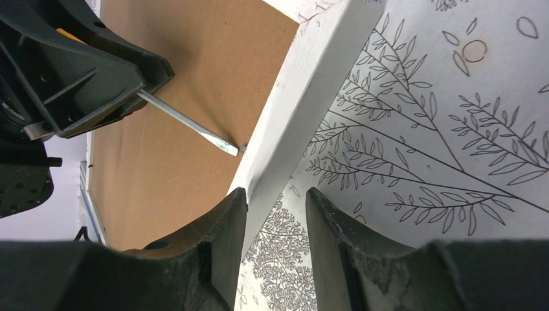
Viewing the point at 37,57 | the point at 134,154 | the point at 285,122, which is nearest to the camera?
the point at 285,122

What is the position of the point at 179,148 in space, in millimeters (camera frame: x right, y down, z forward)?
(-76, -8, 217)

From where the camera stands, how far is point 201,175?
19.8 cm

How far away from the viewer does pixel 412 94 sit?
112 millimetres

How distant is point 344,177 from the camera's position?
139 millimetres

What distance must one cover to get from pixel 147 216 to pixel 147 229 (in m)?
0.015

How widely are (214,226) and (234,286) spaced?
3.2 cm

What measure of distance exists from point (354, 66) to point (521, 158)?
73 mm

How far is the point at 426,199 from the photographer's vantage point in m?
0.113

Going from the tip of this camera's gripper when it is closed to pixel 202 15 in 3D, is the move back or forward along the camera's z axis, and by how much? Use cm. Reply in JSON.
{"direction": "forward", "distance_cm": 2.9}

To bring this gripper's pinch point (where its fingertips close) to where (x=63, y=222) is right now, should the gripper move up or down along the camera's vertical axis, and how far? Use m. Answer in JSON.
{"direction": "down", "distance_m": 0.147}

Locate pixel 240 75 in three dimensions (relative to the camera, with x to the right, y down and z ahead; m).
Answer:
(-0.020, -0.046, 0.156)

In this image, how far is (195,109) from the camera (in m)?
0.195

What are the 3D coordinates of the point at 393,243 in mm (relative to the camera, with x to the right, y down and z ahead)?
(31, 23, 75)

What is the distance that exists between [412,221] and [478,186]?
0.094 feet

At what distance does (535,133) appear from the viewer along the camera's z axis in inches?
3.44

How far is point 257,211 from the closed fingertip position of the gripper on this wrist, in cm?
3.1

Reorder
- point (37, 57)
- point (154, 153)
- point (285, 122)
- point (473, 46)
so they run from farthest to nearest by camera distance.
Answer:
1. point (154, 153)
2. point (37, 57)
3. point (285, 122)
4. point (473, 46)

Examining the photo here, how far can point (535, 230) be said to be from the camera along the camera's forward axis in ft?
0.294

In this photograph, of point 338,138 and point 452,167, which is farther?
point 338,138

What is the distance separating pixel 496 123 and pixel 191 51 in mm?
176

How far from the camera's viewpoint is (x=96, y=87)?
0.176 metres

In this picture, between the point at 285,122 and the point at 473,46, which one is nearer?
the point at 473,46

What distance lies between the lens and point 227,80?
16.5cm

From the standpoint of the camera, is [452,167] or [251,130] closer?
[452,167]

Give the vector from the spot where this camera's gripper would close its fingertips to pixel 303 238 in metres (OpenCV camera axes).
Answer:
(0.016, 0.028, 0.014)

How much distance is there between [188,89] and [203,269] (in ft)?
0.525
